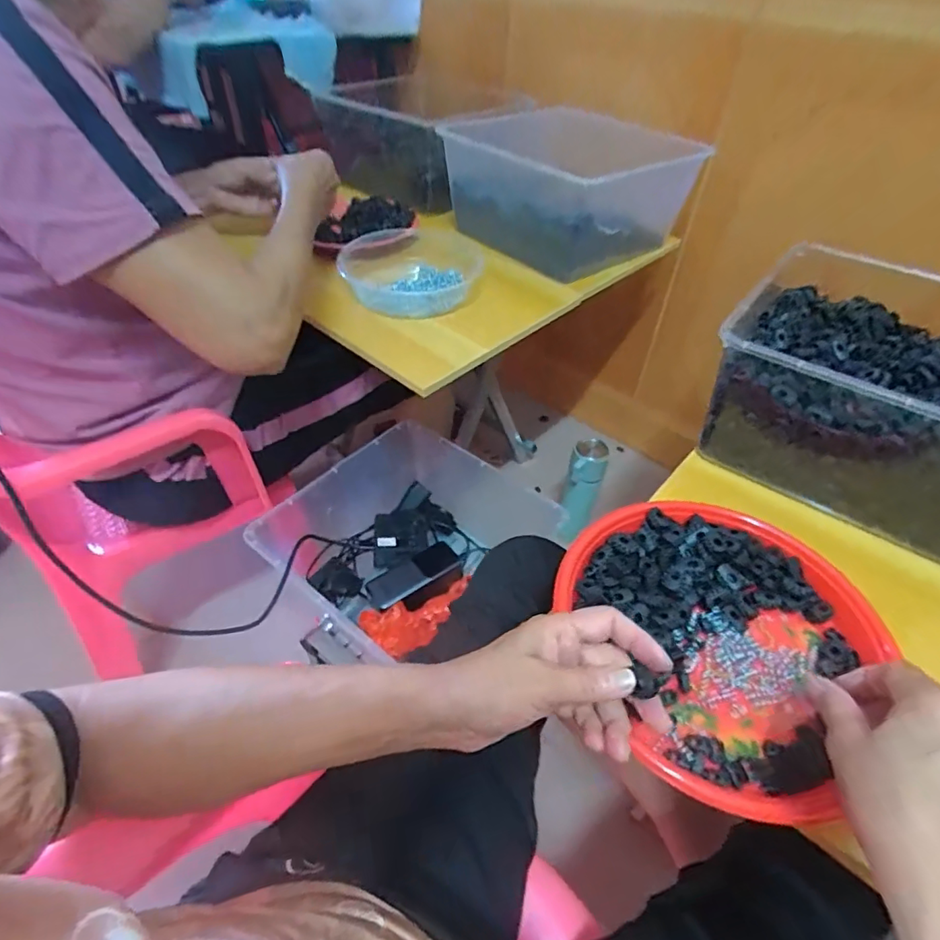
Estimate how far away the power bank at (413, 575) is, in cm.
73.0
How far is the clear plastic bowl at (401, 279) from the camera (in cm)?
73.4
